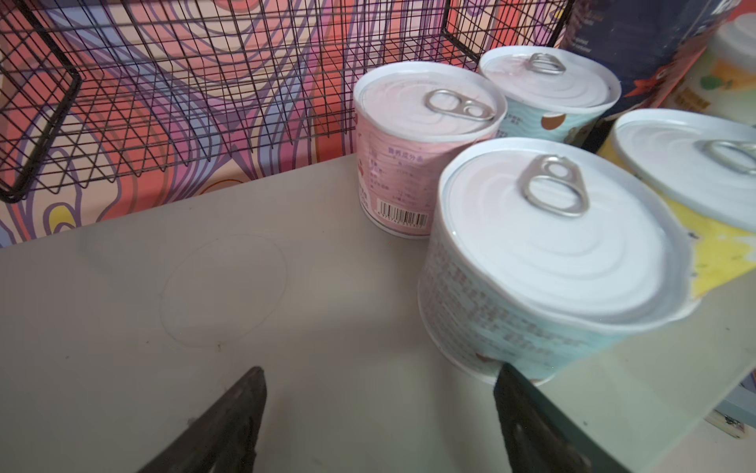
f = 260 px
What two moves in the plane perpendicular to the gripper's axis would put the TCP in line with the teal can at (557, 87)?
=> 9.9 cm to the right and 8.9 cm up
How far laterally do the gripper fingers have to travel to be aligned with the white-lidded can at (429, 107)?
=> 2.5 cm to the right
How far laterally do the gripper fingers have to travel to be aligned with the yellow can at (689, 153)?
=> 13.0 cm to the right
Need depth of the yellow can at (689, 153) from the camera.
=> about 11.0 cm
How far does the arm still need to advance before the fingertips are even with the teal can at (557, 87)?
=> about 9.9 cm
